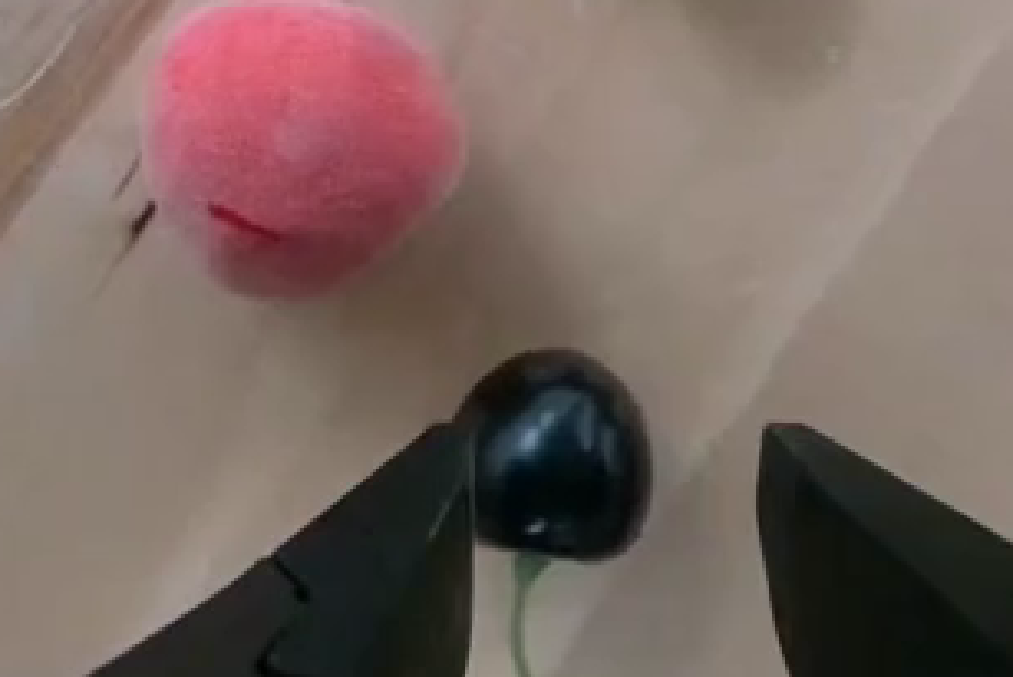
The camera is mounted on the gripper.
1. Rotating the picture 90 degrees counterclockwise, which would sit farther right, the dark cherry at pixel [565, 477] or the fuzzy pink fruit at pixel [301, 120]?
The dark cherry.
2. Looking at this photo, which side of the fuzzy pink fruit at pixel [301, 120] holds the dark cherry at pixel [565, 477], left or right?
Right.
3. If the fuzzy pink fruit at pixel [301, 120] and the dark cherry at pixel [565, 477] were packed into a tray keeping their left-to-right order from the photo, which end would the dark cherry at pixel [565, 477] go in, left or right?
Right.
